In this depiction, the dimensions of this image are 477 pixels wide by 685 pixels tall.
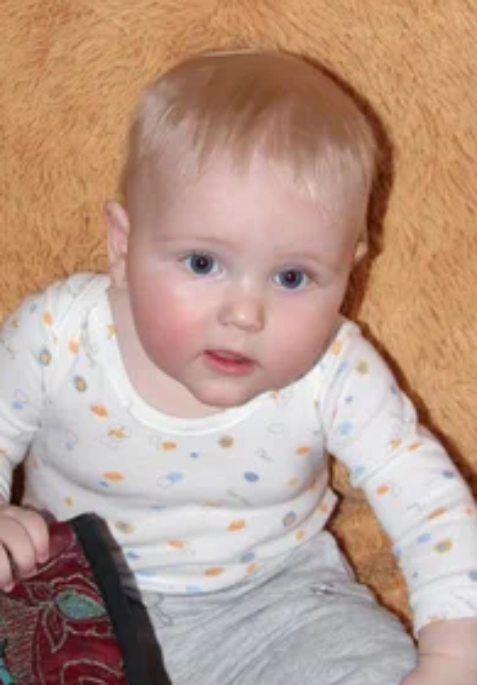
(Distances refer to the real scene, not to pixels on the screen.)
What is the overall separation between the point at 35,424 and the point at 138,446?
83 mm

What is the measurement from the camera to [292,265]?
1026mm

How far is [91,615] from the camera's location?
987 millimetres

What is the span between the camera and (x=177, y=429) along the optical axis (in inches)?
44.6

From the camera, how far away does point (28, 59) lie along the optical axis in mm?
1112

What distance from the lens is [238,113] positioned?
1.00 metres

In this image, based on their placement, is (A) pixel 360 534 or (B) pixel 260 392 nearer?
(B) pixel 260 392

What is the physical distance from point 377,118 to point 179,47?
0.50ft

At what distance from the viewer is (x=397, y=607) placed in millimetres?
1259

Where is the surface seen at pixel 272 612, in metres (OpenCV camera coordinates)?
(0.03, 0.20, 1.17)

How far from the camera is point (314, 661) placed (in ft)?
3.70

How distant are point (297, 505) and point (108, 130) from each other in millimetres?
315

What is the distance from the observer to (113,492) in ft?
3.83

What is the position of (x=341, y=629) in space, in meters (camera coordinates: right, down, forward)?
(0.07, 0.21, 1.14)

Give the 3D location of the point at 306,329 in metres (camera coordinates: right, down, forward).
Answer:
(0.05, -0.01, 1.04)

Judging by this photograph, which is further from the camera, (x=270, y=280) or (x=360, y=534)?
(x=360, y=534)

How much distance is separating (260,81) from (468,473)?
0.39 metres

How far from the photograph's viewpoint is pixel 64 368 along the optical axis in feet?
3.75

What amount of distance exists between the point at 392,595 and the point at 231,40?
0.46 m

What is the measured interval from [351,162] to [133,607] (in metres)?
0.39
